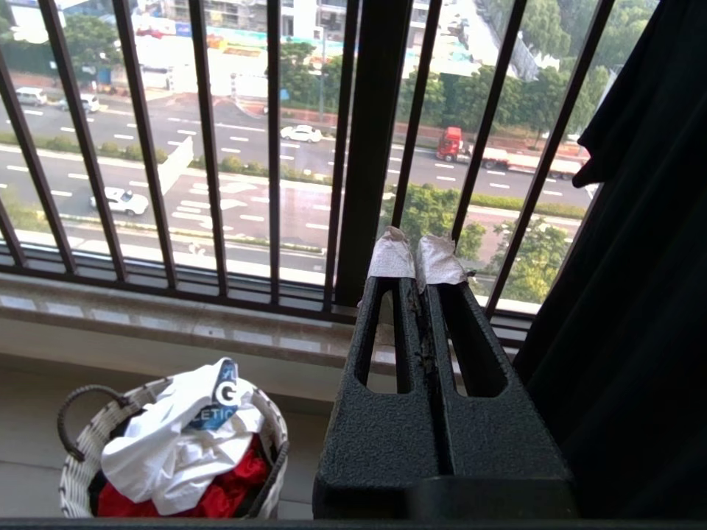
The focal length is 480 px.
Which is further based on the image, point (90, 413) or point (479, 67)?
point (90, 413)

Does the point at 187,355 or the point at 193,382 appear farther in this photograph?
the point at 187,355

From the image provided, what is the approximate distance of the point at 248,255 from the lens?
1199mm

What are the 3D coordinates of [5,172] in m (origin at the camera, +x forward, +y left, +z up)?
(1.100, 0.778, 0.207)

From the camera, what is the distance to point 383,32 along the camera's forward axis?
2.496 feet

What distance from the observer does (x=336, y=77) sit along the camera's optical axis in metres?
0.864

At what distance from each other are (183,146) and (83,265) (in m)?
0.469

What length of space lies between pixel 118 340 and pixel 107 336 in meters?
0.029

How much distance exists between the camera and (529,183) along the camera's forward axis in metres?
0.967

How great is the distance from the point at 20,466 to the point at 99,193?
25.90 inches

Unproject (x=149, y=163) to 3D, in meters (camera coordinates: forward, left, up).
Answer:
(1.035, 0.433, 0.217)

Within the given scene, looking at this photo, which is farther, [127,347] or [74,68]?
[127,347]

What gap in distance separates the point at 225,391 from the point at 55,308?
59.4 cm

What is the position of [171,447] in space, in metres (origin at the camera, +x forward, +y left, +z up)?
(0.783, 0.292, -0.294)

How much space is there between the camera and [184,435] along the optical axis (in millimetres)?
805

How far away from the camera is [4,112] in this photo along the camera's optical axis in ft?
3.267

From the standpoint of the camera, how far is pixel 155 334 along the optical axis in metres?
1.170

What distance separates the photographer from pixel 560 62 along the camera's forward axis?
2.607 feet

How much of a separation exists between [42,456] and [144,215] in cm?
61.6

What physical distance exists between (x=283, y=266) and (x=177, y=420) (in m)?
0.500

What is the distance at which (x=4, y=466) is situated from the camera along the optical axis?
1127 millimetres
